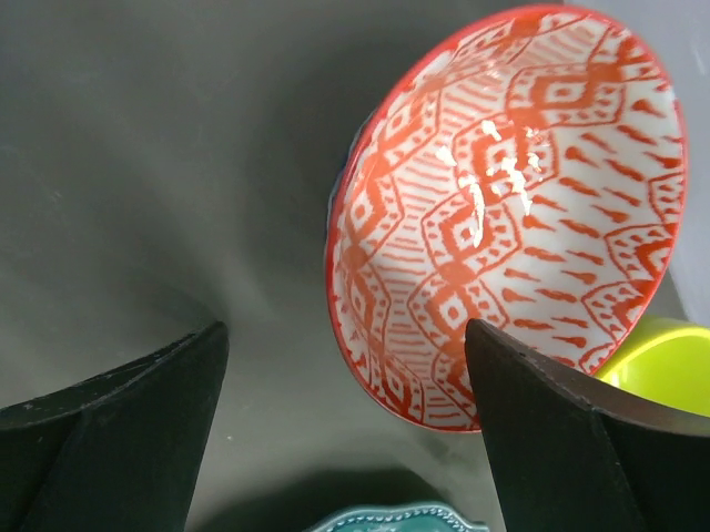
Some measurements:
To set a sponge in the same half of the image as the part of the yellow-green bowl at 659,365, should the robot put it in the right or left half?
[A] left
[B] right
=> [B] right
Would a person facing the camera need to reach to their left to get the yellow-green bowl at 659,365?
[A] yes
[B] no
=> [A] yes
